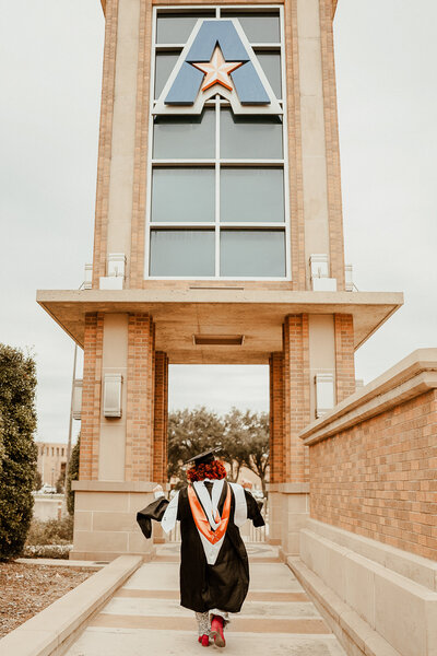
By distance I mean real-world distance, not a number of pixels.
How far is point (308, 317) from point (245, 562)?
673 cm

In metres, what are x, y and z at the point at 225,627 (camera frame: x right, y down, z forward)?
(0.07, 2.79, 6.52)

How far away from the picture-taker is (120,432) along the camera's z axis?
12.4m

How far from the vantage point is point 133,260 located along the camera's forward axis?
13305mm

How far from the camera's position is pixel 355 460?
6699 mm

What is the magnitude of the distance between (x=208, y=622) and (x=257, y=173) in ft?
31.9

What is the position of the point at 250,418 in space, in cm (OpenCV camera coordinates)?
(233, 652, 5047)

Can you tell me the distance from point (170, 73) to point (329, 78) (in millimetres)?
3269

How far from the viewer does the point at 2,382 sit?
11820 mm

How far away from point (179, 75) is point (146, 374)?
631 cm

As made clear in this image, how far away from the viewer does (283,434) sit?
48.6 feet

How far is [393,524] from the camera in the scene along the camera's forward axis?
5.25 m

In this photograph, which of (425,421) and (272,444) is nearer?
(425,421)

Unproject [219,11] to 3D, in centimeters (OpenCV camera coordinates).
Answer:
(1, -675, 1488)

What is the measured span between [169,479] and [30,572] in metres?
39.9

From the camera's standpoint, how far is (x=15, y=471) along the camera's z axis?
1186 cm

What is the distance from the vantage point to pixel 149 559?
38.9 ft

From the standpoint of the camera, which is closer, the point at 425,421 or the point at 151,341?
the point at 425,421

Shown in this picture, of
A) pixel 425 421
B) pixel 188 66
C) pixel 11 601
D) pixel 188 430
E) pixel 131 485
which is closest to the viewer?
pixel 425 421

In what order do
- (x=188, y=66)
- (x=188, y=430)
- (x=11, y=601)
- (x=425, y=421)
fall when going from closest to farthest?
(x=425, y=421)
(x=11, y=601)
(x=188, y=66)
(x=188, y=430)

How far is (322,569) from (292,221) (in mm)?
7405

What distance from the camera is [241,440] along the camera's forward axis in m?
49.1

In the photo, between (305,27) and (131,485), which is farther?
(305,27)
